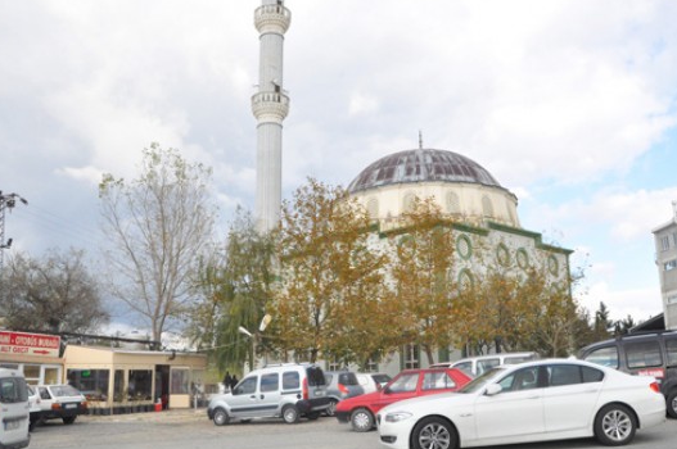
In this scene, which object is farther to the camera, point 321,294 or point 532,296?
point 532,296

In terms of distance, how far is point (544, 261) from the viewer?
45703 millimetres

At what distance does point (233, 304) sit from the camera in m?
30.5

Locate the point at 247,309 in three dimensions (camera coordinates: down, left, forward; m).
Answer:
(3.95, 4.21, 30.63)

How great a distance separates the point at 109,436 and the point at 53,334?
11.9 meters

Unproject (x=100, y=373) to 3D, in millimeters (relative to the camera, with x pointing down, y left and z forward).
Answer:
(6391, 10141, 28464)

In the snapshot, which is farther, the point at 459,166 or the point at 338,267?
the point at 459,166

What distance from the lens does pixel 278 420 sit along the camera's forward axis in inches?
781

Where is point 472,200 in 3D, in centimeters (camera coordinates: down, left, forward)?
(-171, -962, 4725)

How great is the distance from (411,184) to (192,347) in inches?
817

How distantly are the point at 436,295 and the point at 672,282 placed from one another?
3074 centimetres

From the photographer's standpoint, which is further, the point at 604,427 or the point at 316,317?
the point at 316,317

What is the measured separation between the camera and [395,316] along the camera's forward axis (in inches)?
1104

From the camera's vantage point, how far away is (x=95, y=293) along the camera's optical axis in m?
46.9

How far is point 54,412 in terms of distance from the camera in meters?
22.0

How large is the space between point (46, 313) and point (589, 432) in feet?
138

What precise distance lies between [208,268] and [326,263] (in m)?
7.03

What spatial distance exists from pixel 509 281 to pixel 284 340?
12594 millimetres

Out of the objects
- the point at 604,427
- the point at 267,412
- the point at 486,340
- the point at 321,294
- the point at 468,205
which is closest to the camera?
the point at 604,427

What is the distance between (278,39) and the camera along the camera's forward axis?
161 ft

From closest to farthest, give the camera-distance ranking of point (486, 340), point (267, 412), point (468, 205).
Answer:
point (267, 412)
point (486, 340)
point (468, 205)

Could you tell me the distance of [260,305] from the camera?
3113 centimetres

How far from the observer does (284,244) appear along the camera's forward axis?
2859 cm
